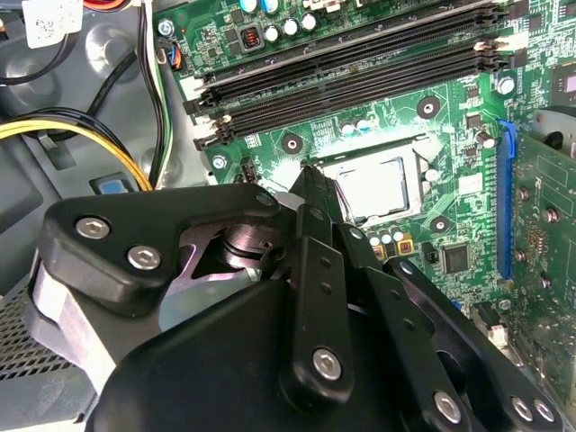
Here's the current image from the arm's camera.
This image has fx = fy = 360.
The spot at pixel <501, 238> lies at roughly 0.220 m from the camera.
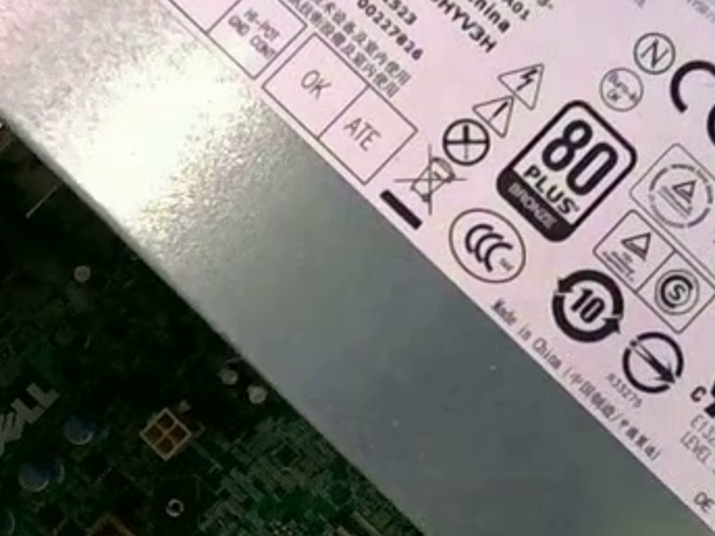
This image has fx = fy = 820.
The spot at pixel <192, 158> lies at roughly 0.081 m from the camera.
